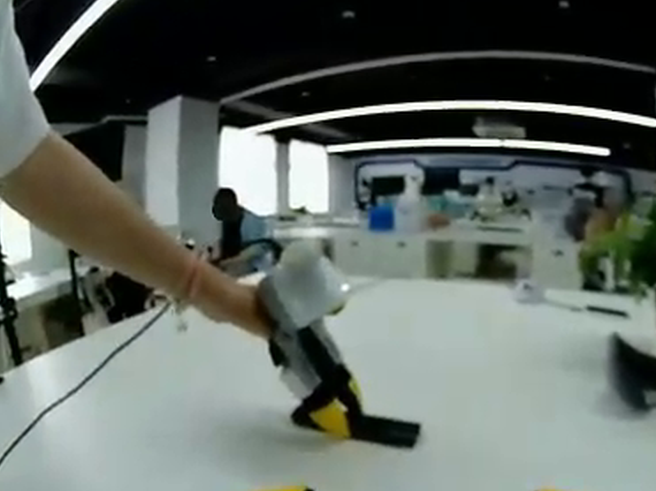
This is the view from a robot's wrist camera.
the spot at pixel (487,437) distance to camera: 0.3 m
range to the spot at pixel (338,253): 2.9 m
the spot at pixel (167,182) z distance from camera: 3.8 m
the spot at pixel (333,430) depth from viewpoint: 0.4 m
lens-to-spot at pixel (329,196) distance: 4.9 m
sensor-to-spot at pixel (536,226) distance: 2.8 m
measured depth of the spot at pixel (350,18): 2.5 m
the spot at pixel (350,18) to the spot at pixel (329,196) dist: 2.7 m
